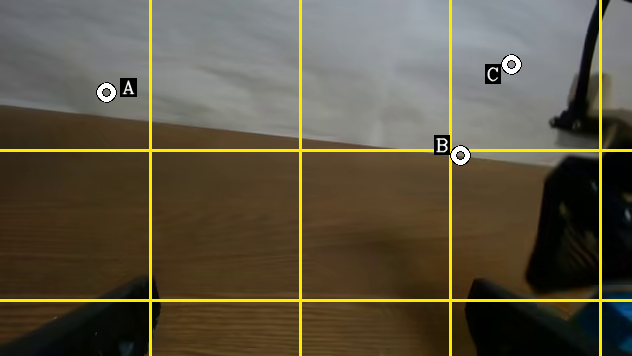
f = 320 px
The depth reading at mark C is 0.632 meters.
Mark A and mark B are 0.738 meters apart.
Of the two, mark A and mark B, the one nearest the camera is mark A.
